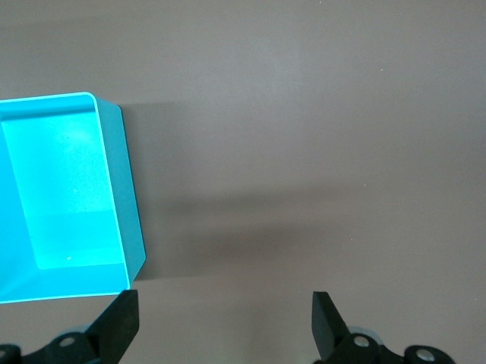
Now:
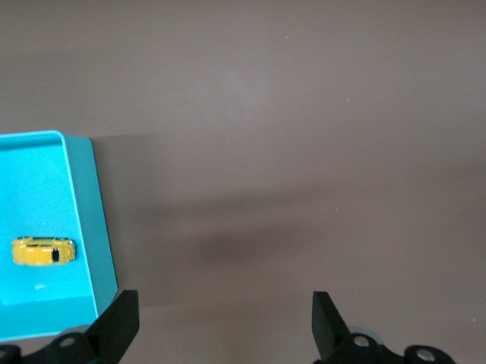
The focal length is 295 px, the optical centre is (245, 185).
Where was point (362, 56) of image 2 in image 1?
[400, 19]
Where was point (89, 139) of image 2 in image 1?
[119, 105]
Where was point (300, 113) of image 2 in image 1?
[331, 81]
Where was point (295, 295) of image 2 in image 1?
[321, 270]
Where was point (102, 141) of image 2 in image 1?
[131, 108]
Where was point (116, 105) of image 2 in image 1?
[145, 74]
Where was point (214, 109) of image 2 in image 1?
[243, 78]
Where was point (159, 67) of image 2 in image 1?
[188, 35]
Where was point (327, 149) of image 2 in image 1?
[359, 120]
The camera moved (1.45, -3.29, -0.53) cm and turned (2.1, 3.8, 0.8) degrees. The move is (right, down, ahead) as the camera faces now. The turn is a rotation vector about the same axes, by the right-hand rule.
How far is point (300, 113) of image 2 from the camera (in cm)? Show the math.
Same point in image 1: (331, 81)
Lens distortion: small
Corrected for the turn = (331, 81) rotated by (-2.1, -3.8, -0.8) degrees = (308, 94)
Shift in y = 94 - 113 = -19 px
Pixels from centre = 94 - 185 = -91 px
Depth = (focal length * move down - pixels from centre * move ahead) / shift = (295 * (-3.29) - (-91) * (-0.53)) / (-19) = (-970.55 - 48.23) / (-19) = -1018.78 / (-19) = 53.6 cm
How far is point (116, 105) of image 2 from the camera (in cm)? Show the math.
Same point in image 1: (145, 74)
Lens distortion: small
Corrected for the turn = (145, 74) rotated by (-2.1, -3.8, -0.8) degrees = (123, 85)
Shift in y = 85 - 105 = -20 px
Pixels from centre = 85 - 185 = -100 px
Depth = (focal length * move down - pixels from centre * move ahead) / shift = (295 * (-3.29) - (-100) * (-0.53)) / (-20) = (-970.55 - 53) / (-20) = -1023.55 / (-20) = 51.2 cm
